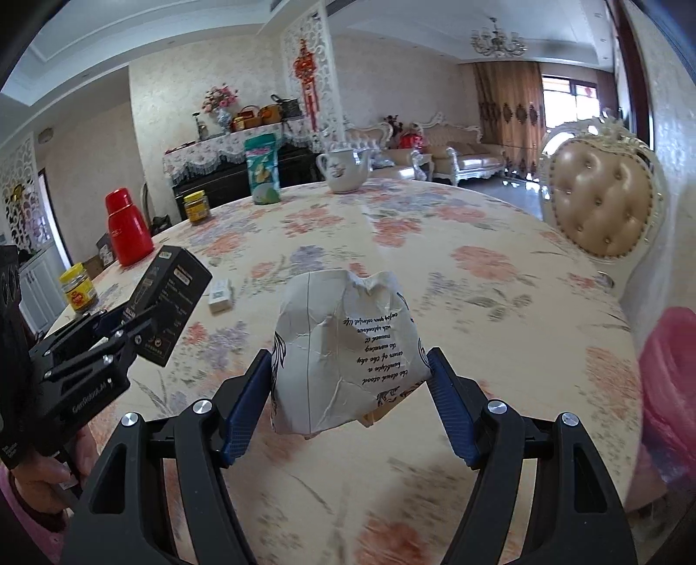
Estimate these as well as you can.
[request] Taking point [142, 204] as the closer one, how much farther is point [392, 109]?
[reply] ~132cm
[request] Tell me the distance between the camera and point [203, 378].
[reply] ~24cm
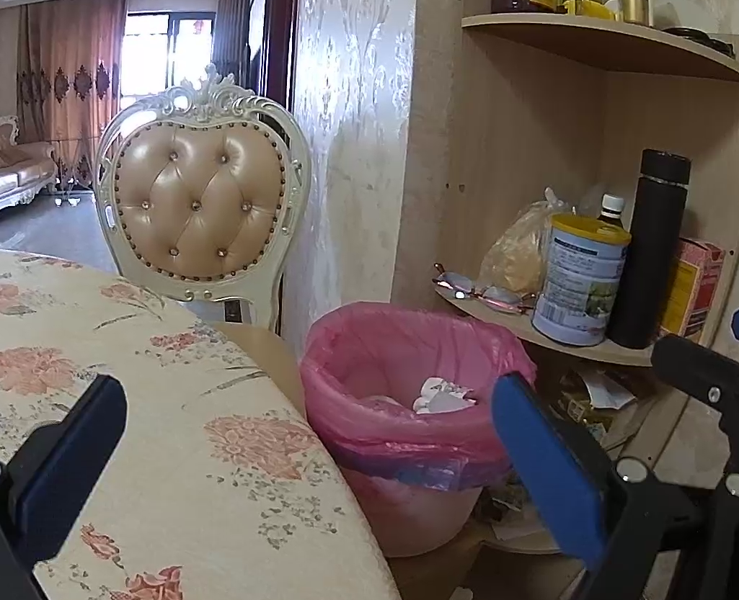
[request] Taking point [516, 363] as the closer one, how much farther is point [69, 6]?
[reply] ~311cm
[request] Tell me the distance between the camera and point [518, 92].
[reply] ~54cm
